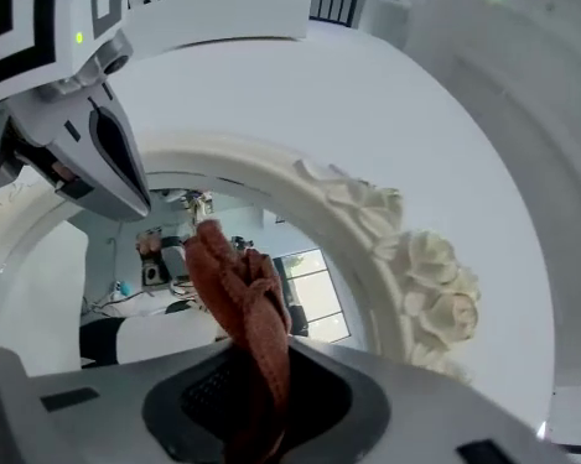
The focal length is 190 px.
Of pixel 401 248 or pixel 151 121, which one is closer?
pixel 401 248

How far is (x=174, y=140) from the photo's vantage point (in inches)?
7.09

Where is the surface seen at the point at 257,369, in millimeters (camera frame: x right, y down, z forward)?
(-16, 68, 79)

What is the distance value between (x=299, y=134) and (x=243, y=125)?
68mm

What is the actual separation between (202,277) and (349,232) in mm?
120

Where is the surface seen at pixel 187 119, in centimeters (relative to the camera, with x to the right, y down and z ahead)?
(-13.2, -15.1, 20.6)

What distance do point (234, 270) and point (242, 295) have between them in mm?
15

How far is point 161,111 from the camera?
8.37 inches

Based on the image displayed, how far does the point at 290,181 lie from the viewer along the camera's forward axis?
17.3 cm

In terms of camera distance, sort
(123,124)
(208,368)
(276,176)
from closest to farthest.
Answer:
(208,368) → (123,124) → (276,176)

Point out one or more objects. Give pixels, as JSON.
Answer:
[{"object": "rust-red cloth", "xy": [244, 313]}]

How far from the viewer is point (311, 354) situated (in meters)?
0.078

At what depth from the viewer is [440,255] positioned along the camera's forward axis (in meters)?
0.125

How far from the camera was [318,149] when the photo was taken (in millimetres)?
198

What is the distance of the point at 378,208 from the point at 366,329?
11.2cm

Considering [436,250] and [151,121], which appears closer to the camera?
[436,250]

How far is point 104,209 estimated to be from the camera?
94 mm

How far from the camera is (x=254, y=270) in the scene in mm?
100
